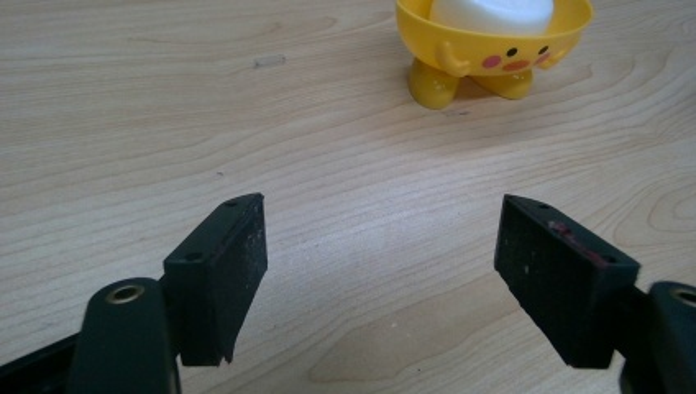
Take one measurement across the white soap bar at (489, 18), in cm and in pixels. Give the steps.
Actual size ≈ 6.4 cm
Edge pixels: (430, 18), (550, 18)
Size in the image = 550 - 430 = 120 px
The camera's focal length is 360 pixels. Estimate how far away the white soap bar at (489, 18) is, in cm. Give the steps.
Depth = focal length * actual size / size in the image = 360 * 6.4 / 120 = 19.2 cm
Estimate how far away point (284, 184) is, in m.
0.182
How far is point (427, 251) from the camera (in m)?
0.173
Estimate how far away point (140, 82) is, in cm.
20.5
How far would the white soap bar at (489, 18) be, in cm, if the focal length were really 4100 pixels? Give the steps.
Depth = focal length * actual size / size in the image = 4100 * 6.4 / 120 = 218.7 cm
